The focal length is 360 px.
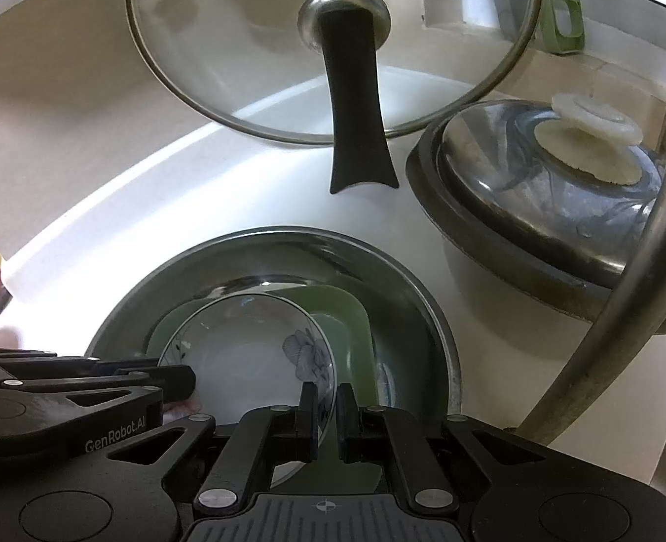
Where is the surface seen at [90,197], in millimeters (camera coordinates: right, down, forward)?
(-222, -73, 282)

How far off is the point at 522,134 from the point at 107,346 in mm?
269

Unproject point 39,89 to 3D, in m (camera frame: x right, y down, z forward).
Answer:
(-0.236, -0.156, 0.201)

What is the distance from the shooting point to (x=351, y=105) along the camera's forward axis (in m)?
0.25

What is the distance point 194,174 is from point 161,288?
163 millimetres

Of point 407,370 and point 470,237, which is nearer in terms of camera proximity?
point 470,237

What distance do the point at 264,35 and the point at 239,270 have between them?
26.6 cm

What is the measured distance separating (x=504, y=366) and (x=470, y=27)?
361 mm

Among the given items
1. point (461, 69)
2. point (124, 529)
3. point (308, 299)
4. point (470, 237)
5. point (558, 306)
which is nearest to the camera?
point (124, 529)

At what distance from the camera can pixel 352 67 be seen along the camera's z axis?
0.22 meters

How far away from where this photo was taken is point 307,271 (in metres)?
0.23

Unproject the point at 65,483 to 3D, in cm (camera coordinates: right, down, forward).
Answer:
(-5.0, 3.8, 4.7)

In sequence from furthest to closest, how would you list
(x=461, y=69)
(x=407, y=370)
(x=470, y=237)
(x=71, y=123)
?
1. (x=461, y=69)
2. (x=71, y=123)
3. (x=407, y=370)
4. (x=470, y=237)

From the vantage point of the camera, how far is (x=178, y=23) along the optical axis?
0.26 meters

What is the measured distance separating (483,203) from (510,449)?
0.10m

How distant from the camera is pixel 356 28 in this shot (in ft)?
0.65

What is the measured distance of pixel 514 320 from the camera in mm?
206

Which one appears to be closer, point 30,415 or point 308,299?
point 30,415

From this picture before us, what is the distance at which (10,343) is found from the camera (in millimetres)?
250

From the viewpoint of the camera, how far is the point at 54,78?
0.21 m

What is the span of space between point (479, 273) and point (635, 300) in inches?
6.90

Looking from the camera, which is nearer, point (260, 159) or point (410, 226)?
point (410, 226)

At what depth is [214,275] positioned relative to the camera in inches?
9.01
